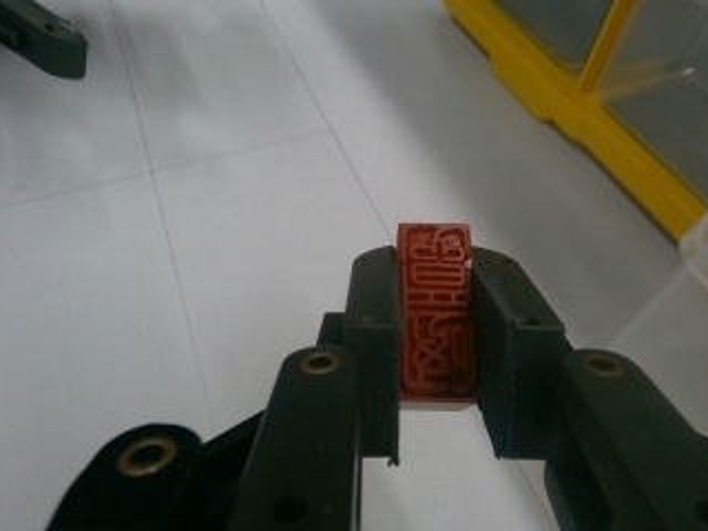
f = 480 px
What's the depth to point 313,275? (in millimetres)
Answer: 208 millimetres.
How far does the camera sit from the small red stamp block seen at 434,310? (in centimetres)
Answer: 9.5 centimetres.
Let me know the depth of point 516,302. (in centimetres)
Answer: 8.0 centimetres.
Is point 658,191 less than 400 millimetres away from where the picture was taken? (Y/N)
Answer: Y.
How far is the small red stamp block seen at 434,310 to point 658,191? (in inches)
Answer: 6.7 inches.
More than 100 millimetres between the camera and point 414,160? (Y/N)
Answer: Y.
